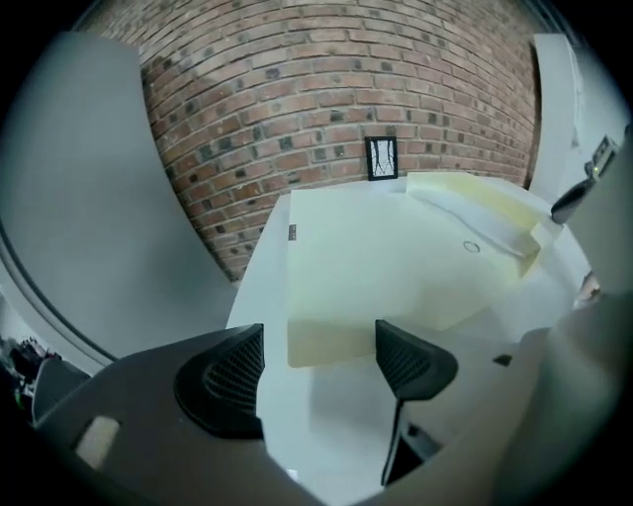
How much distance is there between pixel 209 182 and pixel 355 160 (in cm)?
54.0

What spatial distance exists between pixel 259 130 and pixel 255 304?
1.674 feet

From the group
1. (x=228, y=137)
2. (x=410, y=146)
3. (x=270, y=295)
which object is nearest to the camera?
(x=270, y=295)

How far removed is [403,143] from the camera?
17.28 inches

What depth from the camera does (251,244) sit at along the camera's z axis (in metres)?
0.64

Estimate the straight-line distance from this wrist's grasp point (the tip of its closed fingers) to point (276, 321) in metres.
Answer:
0.07

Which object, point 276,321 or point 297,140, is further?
point 297,140

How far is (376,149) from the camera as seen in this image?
0.44m

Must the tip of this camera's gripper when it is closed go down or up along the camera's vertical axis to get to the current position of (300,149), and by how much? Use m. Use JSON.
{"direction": "up", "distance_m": 0.388}

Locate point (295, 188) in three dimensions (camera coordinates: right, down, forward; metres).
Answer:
(-0.085, -0.228, 0.517)

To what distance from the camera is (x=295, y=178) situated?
495 millimetres

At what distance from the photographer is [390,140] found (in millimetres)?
419

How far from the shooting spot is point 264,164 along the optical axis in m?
0.45

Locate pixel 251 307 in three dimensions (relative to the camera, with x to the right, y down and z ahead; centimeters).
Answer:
(-8.3, 7.1, 17.0)

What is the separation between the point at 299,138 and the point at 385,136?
0.29 metres

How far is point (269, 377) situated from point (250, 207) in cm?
55.9

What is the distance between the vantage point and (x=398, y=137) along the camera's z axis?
16.80 inches

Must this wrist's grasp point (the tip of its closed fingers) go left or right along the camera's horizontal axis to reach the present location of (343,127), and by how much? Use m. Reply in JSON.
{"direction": "right", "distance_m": 0.073}

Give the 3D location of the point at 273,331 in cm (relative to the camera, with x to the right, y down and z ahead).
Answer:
(-4.8, 8.6, 14.4)

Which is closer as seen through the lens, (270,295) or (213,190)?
(270,295)

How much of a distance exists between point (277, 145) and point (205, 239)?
51.5cm

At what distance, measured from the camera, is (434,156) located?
464 millimetres

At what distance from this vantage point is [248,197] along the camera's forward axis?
1.685 ft

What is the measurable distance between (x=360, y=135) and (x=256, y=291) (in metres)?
0.55

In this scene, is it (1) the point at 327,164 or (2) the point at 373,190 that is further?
(1) the point at 327,164

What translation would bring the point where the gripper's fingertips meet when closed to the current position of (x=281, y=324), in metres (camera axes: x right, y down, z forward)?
(-0.048, 0.026, 0.039)

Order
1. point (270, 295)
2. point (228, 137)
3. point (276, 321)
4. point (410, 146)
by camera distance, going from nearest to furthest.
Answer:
point (276, 321) < point (270, 295) < point (228, 137) < point (410, 146)
